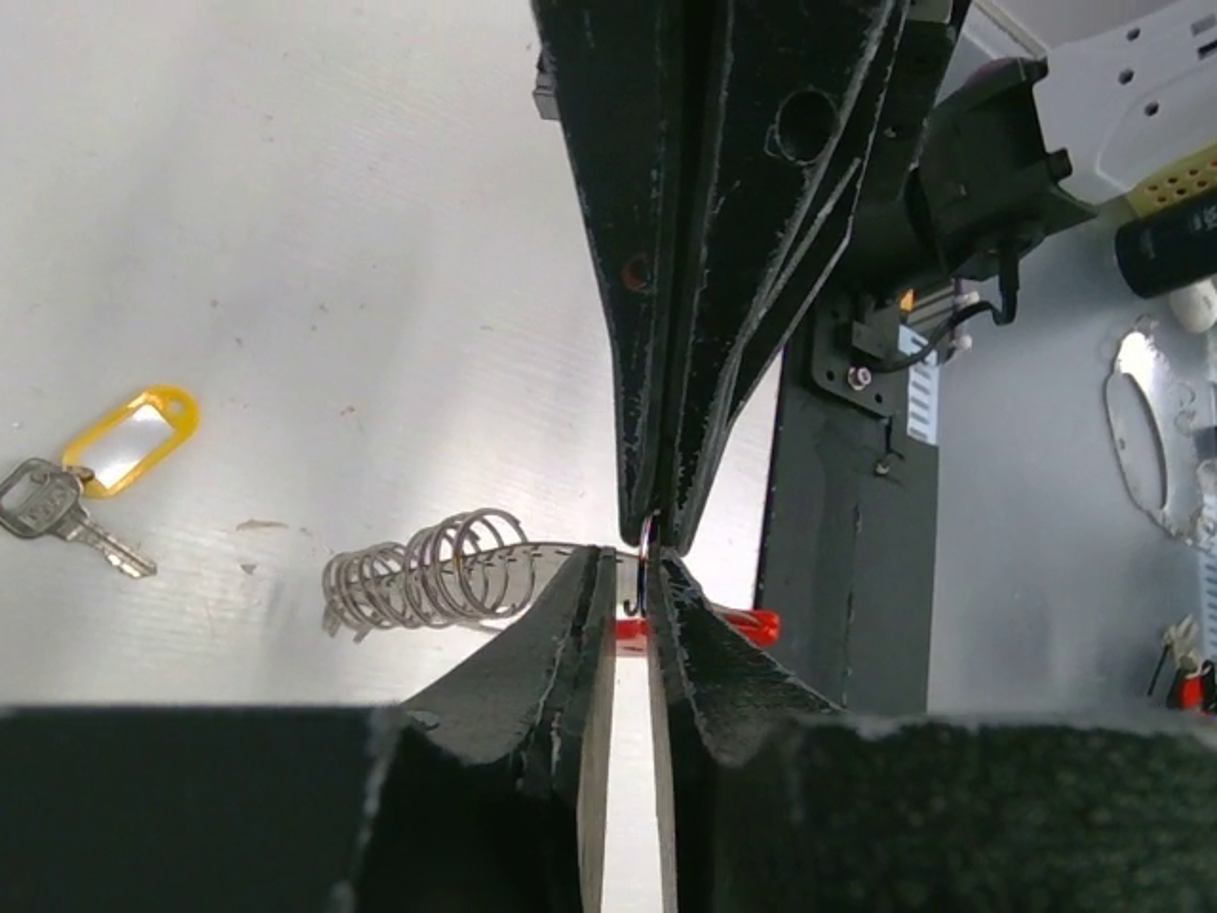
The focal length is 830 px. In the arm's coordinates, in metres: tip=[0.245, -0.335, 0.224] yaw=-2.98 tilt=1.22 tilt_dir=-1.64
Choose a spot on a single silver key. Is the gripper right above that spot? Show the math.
Single silver key: pixel (50, 505)
Spot straight below the gripper: (353, 631)
Gap right in the picture ≈ -0.103 m
Gap up in the picture ≈ 0.036 m
Picture right, in the arm's axes = (cos(yaw), sin(yaw)) = (cos(-2.98), sin(-2.98)) = (-0.987, -0.161)
Picture up, in the arm's axes = (-sin(yaw), cos(yaw)) = (0.161, -0.987)
Move = gap right × picture right + gap up × picture up = -0.103 × (-0.987, -0.161) + 0.036 × (0.161, -0.987) = (0.107, -0.019) m
Goal = tip + move = (0.245, -0.335) + (0.107, -0.019) = (0.352, -0.354) m
Distance to move = √(0.107² + (-0.019)²) = 0.109 m
Lined up (within 0.02 m)? 0.109 ≥ 0.02, so no
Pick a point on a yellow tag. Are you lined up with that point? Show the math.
Yellow tag: pixel (130, 440)
Spot straight below the gripper: (353, 631)
Gap right in the picture ≈ -0.083 m
Gap up in the picture ≈ 0.062 m
Picture right, in the arm's axes = (cos(yaw), sin(yaw)) = (cos(-2.98), sin(-2.98)) = (-0.987, -0.161)
Picture up, in the arm's axes = (-sin(yaw), cos(yaw)) = (0.161, -0.987)
Move = gap right × picture right + gap up × picture up = -0.083 × (-0.987, -0.161) + 0.062 × (0.161, -0.987) = (0.092, -0.048) m
Goal = tip + move = (0.245, -0.335) + (0.092, -0.048) = (0.337, -0.383) m
Distance to move = √(0.092² + (-0.048)²) = 0.104 m
Lined up (within 0.02 m)? 0.104 ≥ 0.02, so no
